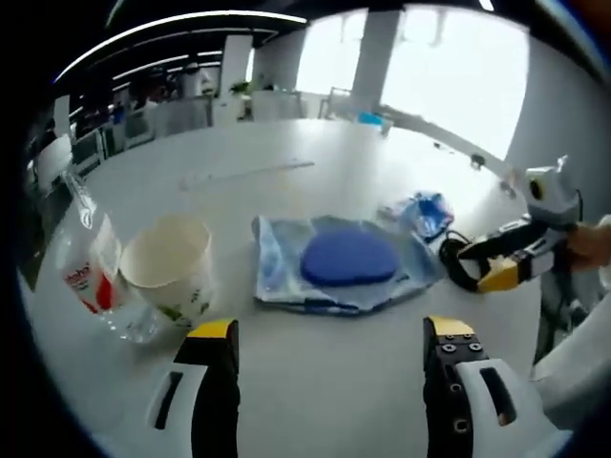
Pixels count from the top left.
(1) From the camera, how far is the blue tissue pack seen at 425,210? No need to be exact.
Solution: 0.33 m.
(2) Does pixel 213,313 appear closer to the camera than the white paper cup seen at 171,258 in this picture? Write 1 for yes and 0 for no.
Solution: 0
(3) Roughly how far is the white table seen at 334,391 from the blue tissue pack seen at 425,210 in the actual scene? No need to be exact.
Solution: 0.32 m.
(4) Is the camera closer to the white table seen at 334,391 than to pixel 308,126? Write 1 for yes and 0 for no.
Solution: 1
(5) What is the distance between the camera and pixel 360,369? No need to be exact.
Solution: 0.14 m.
(6) If I drew a straight line from the white paper cup seen at 171,258 to pixel 199,375, how long would it be? No need to be exact.
Solution: 0.12 m.
(7) Would you say pixel 199,375 or pixel 236,164 is farther from the camera?
Solution: Pixel 236,164.
(8) How far does the camera sit from pixel 246,212? No need to be exact.
Solution: 0.27 m.
